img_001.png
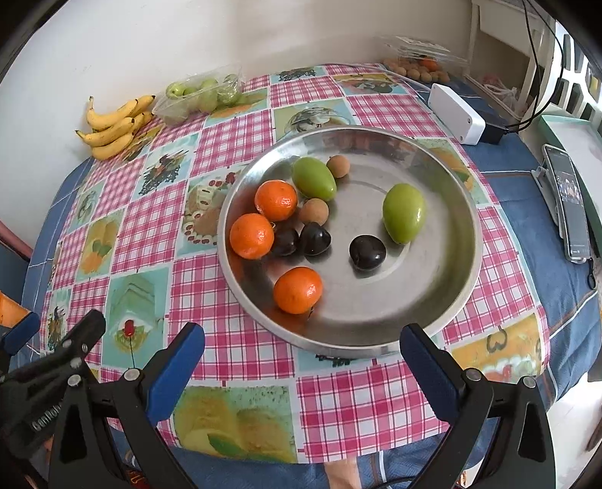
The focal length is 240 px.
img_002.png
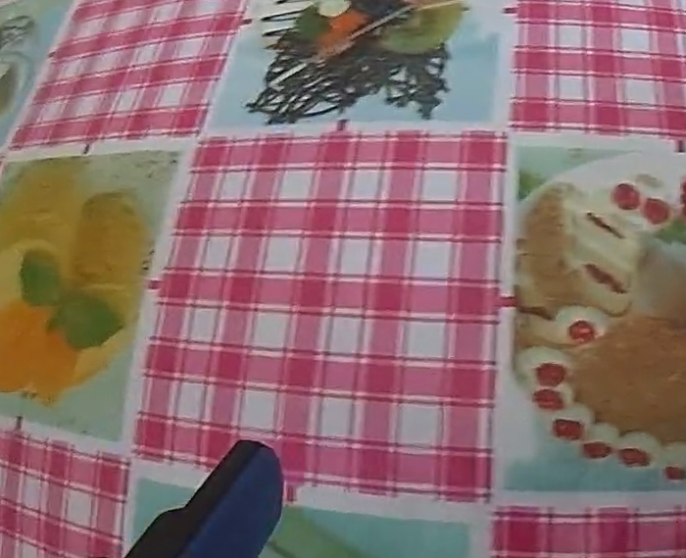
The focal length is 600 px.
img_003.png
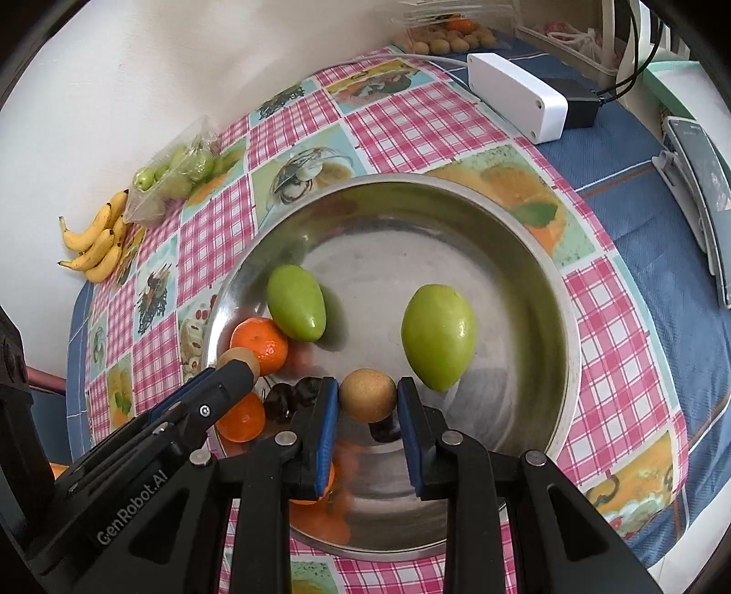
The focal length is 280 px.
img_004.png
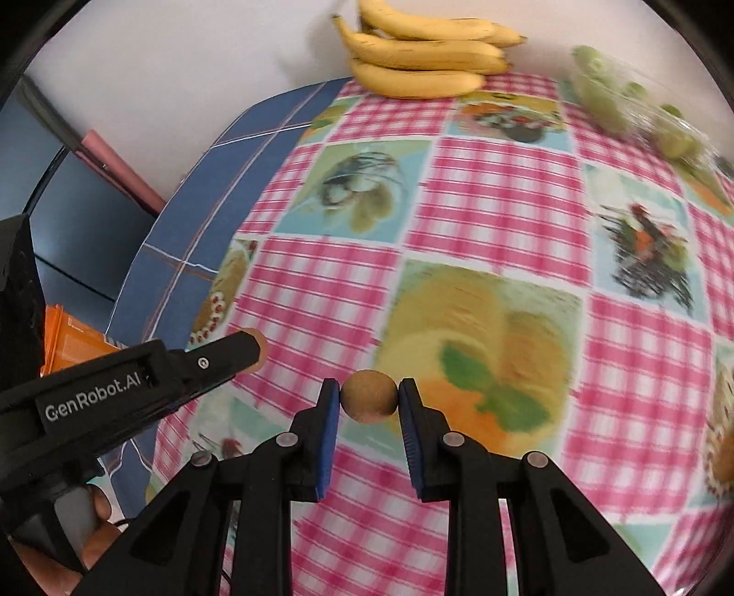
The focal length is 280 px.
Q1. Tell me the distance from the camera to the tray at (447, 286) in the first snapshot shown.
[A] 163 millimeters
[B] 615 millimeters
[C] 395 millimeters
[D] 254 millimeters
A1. [A]

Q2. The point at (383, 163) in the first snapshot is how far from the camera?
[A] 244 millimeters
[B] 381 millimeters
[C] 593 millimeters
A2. [A]

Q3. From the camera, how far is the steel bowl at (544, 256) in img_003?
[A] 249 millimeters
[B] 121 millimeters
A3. [B]

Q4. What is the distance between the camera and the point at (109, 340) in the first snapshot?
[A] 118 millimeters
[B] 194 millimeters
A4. [B]

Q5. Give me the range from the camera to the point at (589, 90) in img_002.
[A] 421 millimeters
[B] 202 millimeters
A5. [B]

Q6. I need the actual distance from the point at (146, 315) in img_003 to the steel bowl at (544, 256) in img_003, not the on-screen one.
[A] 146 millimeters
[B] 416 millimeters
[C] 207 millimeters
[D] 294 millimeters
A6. [B]

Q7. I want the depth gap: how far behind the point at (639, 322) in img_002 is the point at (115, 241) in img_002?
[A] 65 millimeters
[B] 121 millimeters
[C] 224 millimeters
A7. [A]

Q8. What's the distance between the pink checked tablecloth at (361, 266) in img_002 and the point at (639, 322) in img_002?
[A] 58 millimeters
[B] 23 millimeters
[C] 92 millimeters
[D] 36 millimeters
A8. [C]

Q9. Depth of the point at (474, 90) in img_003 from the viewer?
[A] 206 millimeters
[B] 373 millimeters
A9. [A]

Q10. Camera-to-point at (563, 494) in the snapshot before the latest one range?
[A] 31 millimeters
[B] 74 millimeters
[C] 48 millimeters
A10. [C]

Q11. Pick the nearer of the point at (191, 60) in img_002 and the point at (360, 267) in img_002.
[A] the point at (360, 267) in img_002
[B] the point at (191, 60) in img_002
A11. [A]

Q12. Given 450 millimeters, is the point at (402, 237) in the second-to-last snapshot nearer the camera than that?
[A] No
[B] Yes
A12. [B]

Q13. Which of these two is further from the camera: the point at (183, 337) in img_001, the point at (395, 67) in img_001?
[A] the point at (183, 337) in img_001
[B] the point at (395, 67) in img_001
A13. [B]

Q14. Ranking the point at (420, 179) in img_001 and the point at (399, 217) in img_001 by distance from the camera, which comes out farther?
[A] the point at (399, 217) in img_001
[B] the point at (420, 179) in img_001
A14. [B]

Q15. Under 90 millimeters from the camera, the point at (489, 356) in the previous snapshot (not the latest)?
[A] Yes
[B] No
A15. [B]

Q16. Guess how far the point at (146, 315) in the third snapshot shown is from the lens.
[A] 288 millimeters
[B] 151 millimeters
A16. [A]

